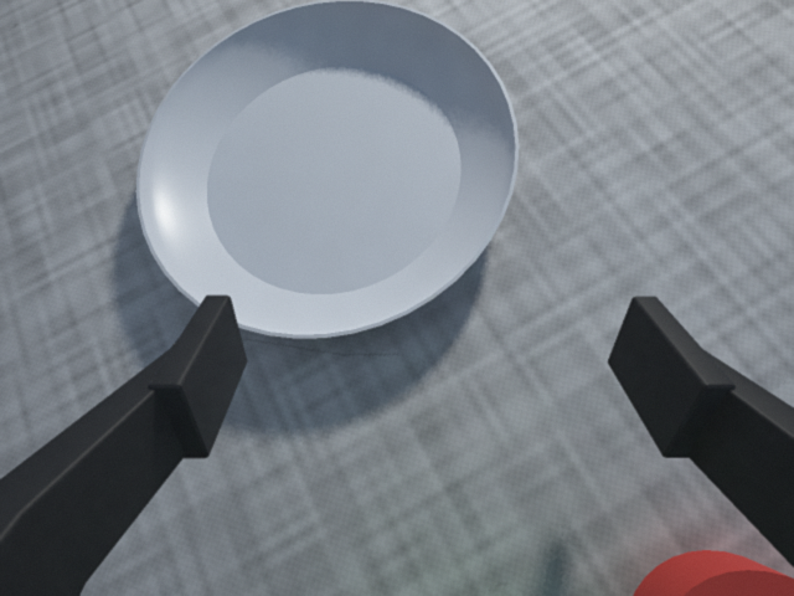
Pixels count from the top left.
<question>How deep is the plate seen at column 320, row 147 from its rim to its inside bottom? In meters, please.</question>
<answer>approximately 0.016 m</answer>
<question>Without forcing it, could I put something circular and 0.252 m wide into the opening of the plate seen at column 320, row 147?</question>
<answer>no</answer>
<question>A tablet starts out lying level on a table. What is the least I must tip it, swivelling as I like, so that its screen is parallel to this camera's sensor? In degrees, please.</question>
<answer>approximately 17°</answer>
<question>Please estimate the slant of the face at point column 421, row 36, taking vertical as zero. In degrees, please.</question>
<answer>approximately 47°</answer>
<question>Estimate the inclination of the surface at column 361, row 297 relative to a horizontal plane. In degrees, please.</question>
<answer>approximately 32°</answer>
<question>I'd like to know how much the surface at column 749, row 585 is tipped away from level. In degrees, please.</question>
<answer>approximately 0°</answer>
